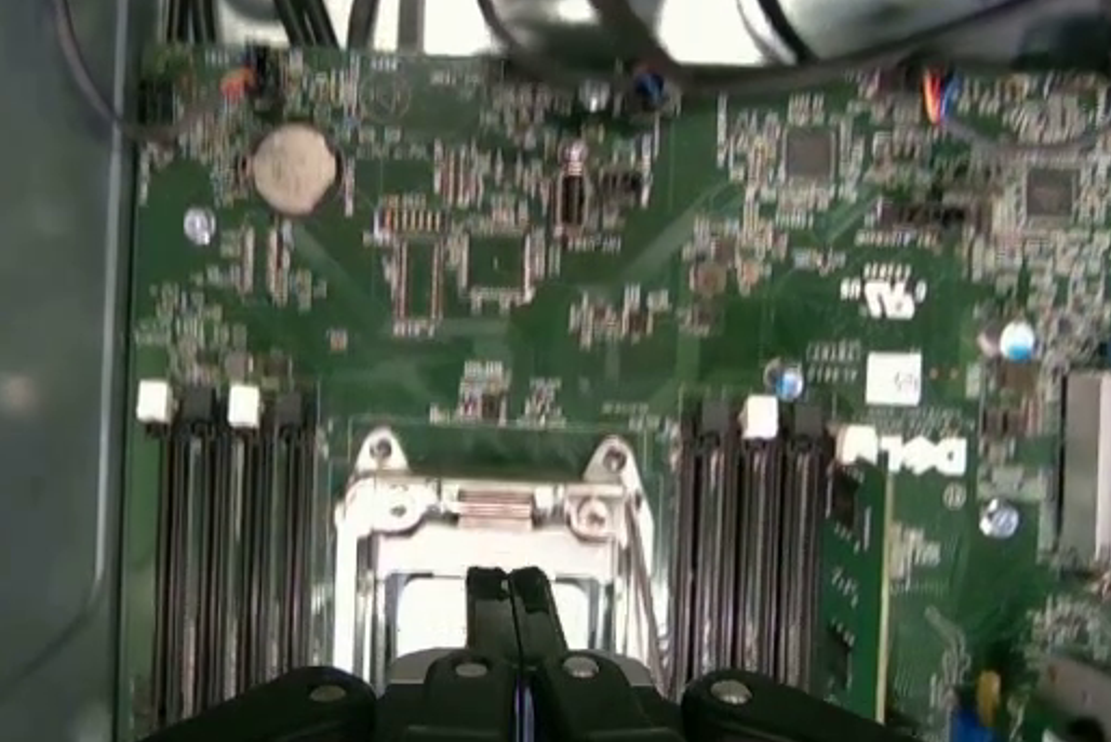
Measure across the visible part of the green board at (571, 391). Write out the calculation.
Physical size ≈ 22.5 cm
Endpoints: (133, 365), (1061, 422)
Size in pixels = √((1061 − 133)² + (422 − 365)²) = 930 px
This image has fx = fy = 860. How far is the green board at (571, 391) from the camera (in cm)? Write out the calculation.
Distance from the camera = focal length × physical size ÷ size in pixels = 860 × 22.5 ÷ 930 = 20.8 cm
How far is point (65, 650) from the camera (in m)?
0.187
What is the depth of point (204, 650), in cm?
20.4
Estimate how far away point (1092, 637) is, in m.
0.202
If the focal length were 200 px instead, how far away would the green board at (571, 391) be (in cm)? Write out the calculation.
Distance from the camera = focal length × physical size ÷ size in pixels = 200 × 22.5 ÷ 930 = 4.8 cm
